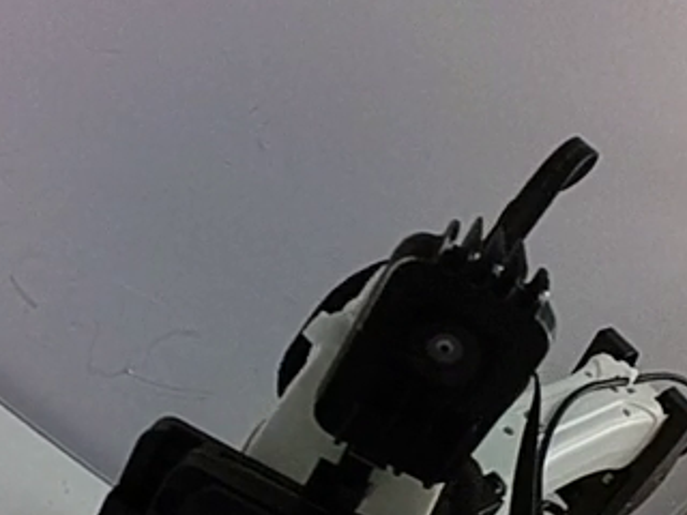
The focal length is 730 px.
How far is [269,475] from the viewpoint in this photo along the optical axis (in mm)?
176

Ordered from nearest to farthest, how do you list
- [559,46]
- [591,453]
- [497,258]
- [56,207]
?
[497,258]
[591,453]
[559,46]
[56,207]

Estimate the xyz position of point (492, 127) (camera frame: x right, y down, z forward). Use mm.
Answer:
(140, -123, 674)

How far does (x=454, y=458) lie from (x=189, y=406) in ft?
2.061

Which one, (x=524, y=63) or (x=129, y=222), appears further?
(x=129, y=222)

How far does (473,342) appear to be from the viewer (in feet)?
0.469

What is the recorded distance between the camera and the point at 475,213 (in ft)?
2.261

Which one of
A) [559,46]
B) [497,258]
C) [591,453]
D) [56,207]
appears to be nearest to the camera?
[497,258]

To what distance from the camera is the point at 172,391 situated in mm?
740

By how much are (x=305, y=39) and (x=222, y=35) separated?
0.079 m

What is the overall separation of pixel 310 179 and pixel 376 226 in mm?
77

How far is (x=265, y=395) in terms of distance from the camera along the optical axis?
0.737m

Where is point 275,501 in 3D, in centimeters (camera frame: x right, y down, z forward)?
(-1.6, 5.7, 16.5)

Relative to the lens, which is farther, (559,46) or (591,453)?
(559,46)

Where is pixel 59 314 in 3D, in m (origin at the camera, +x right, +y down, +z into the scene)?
(-0.299, 0.057, 0.728)

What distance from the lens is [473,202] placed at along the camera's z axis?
68.8 cm

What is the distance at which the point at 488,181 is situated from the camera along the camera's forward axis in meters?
0.684

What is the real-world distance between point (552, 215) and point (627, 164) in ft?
0.303

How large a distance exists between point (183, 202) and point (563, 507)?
44.7 cm

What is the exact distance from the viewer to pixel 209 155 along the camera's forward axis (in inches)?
27.11

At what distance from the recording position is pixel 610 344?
0.504 m

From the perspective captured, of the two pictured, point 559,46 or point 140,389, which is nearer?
point 559,46

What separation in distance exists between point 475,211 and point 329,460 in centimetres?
53.5
